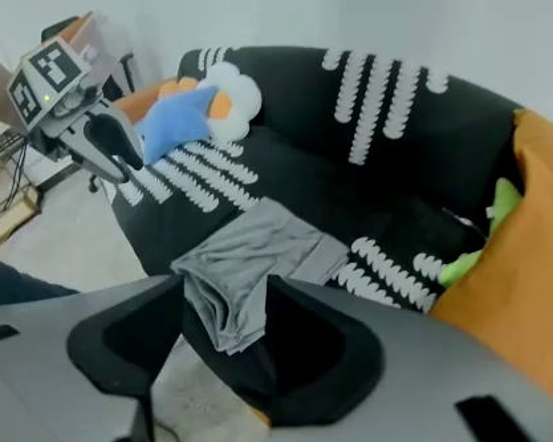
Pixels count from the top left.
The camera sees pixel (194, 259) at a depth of 374 mm.
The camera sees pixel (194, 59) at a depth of 689 mm.
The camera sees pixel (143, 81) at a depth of 1136 mm.
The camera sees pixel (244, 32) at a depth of 540 mm.
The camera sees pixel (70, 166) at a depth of 1071 mm.
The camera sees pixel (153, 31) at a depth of 762 mm.
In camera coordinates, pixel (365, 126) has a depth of 474 mm.
